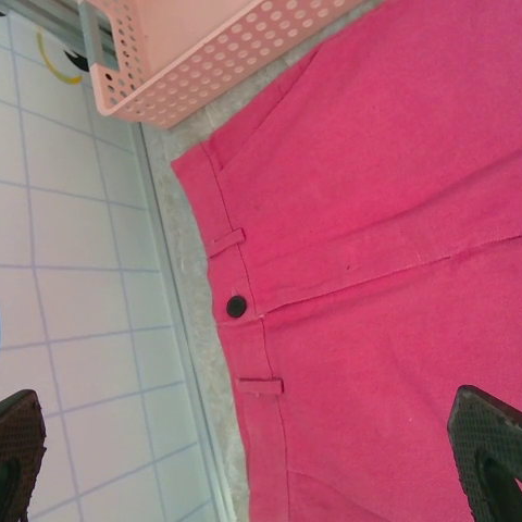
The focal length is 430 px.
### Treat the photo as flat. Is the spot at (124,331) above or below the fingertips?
Above.

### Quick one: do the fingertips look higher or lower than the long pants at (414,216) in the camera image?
Lower.

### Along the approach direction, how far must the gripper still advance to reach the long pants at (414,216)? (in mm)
243 millimetres.

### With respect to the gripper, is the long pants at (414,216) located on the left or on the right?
Right.

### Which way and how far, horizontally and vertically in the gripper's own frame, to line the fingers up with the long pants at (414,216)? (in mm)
Right 133 millimetres, then down 43 millimetres.

